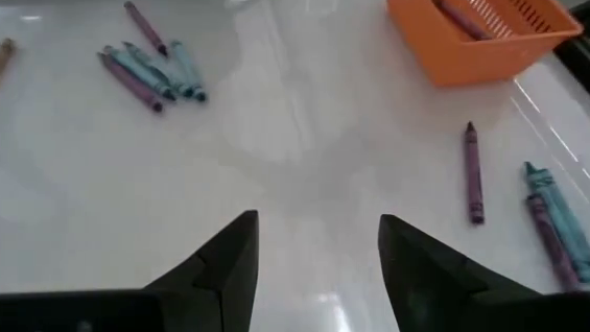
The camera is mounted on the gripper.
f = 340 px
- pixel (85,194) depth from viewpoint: 234mm.
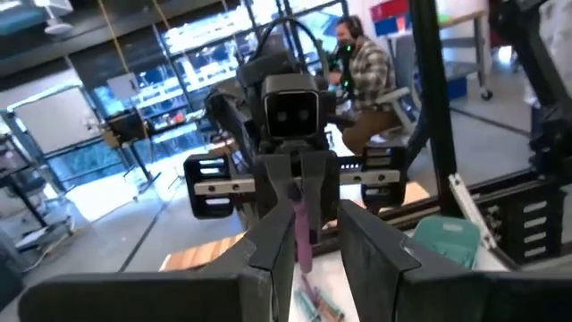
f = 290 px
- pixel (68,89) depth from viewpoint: 3959mm.
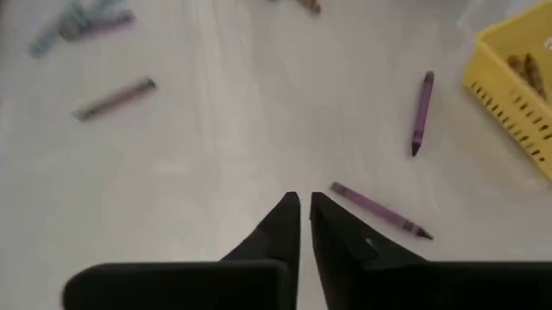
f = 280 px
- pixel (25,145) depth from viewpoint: 302mm.
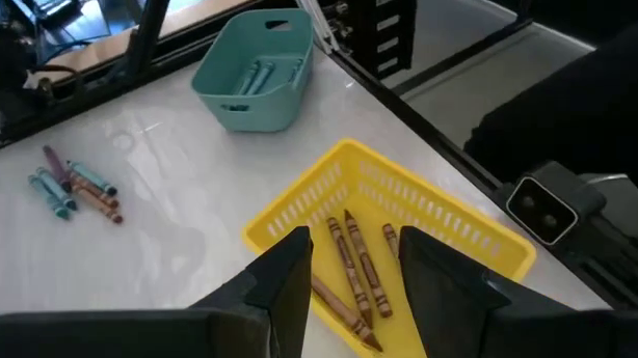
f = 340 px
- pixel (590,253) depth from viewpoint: 226mm.
